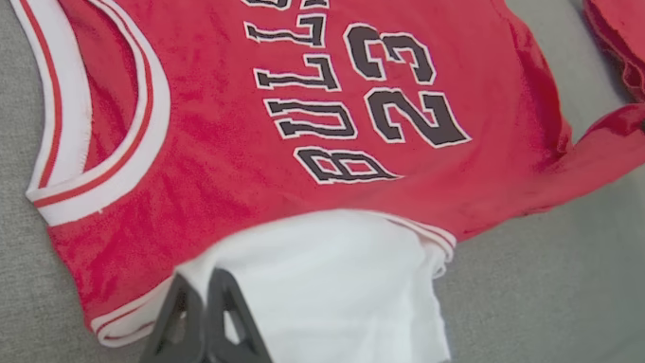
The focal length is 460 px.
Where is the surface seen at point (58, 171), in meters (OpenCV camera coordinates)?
(-0.120, -0.006, 0.196)

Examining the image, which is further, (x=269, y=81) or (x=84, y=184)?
(x=269, y=81)

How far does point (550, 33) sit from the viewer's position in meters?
0.56

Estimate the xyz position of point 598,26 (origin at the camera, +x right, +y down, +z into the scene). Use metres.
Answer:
(0.285, -0.161, 0.582)

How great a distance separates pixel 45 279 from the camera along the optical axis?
6.98 inches

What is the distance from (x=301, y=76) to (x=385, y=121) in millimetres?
65

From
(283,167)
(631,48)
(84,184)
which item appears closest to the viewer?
(84,184)

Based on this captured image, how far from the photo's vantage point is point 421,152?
13.25 inches

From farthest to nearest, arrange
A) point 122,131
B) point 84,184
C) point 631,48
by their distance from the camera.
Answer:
point 631,48 → point 122,131 → point 84,184

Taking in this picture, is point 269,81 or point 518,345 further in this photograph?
point 518,345

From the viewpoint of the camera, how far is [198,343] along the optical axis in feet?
0.26

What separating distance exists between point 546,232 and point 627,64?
0.849 ft

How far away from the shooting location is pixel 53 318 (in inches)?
6.81

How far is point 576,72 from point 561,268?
0.24 m

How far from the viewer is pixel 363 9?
36.8 centimetres

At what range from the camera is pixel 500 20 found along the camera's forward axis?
0.47 meters

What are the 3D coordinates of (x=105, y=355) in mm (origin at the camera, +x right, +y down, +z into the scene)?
(-93, 75, 180)

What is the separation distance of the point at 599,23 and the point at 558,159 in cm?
25.0

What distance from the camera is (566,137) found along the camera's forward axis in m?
0.44

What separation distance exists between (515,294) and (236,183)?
0.750ft

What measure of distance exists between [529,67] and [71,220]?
40.2 cm

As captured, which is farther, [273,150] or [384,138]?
[384,138]

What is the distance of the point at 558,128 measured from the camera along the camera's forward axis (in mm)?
435
